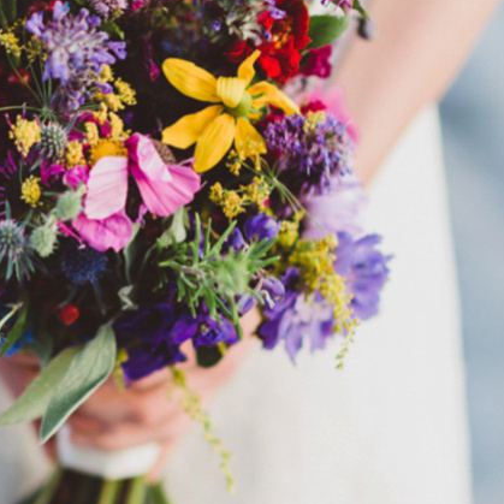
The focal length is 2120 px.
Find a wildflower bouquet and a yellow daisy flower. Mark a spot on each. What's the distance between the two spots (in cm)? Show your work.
Wildflower bouquet: at (75, 116), depth ≈ 87.2 cm
Yellow daisy flower: at (220, 112), depth ≈ 88.9 cm
Offset in the image plane ≈ 6.1 cm
Depth offset = 88.9 − 87.2 = 1.7 cm
Straight-line distance = √(offset in the image plane² + depth offset²) = √(6.1² + 1.7²) = 6.3 cm
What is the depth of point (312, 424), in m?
1.159
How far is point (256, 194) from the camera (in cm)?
90.0
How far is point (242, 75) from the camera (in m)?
0.887
